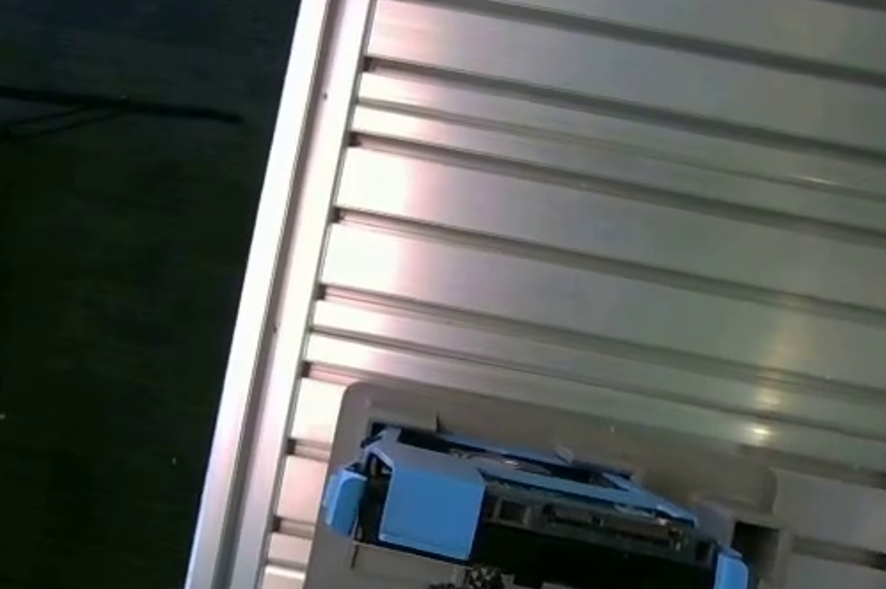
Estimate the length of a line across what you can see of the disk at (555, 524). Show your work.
Actual size ≈ 11.4 cm
Opposite edges: (331, 473), (747, 568)
Size in pixels = √((747 − 331)² + (568 − 473)²) = 427 px
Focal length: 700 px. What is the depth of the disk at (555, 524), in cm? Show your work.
Depth = focal length × actual size / size in pixels = 700 × 11.4 / 427 = 18.7 cm
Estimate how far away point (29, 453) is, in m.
1.148
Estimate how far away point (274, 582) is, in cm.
34.9
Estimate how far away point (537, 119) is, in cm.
35.3
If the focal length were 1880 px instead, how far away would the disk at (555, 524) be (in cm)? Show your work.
Depth = focal length × actual size / size in pixels = 1880 × 11.4 / 427 = 50.2 cm
